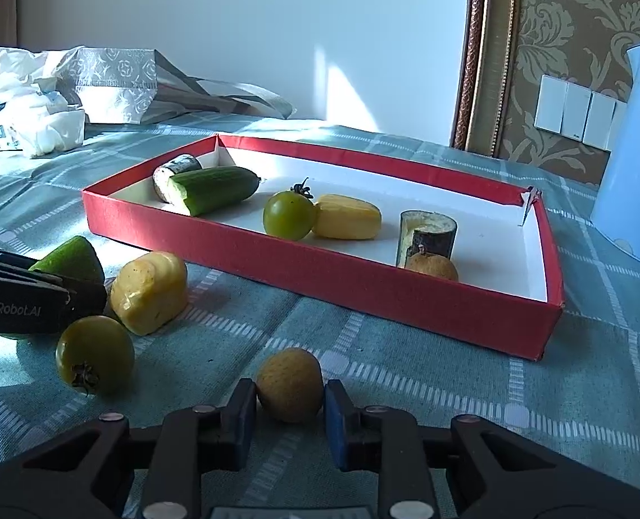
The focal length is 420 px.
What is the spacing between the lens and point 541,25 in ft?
1.692

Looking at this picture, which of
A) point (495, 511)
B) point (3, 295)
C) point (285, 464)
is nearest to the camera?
point (495, 511)

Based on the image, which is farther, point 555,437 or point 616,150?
point 616,150

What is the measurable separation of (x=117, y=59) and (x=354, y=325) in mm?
571

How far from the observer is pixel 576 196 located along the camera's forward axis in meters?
0.468

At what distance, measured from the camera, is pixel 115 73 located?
1.801 feet

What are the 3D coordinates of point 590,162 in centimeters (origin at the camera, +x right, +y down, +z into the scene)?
(44.9, -16.7, 58.0)

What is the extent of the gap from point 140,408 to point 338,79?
73.3 centimetres

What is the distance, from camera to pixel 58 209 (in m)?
0.311

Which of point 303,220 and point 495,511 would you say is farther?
point 303,220

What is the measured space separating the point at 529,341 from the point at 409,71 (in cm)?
62.8

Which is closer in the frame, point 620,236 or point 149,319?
point 149,319

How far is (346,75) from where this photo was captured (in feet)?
2.443

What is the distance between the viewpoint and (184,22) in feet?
2.582

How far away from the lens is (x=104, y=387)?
149mm

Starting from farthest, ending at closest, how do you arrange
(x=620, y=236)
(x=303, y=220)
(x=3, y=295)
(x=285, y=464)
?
(x=620, y=236)
(x=303, y=220)
(x=285, y=464)
(x=3, y=295)

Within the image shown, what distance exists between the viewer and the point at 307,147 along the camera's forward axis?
0.393m

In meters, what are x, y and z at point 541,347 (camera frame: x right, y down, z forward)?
(0.114, 0.043, 0.191)

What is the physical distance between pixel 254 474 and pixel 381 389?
0.070m

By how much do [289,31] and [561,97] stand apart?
51.1 cm

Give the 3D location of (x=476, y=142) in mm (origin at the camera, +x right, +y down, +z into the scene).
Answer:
(254, -191, 632)

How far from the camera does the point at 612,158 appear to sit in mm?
370

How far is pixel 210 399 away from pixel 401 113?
68.8 cm
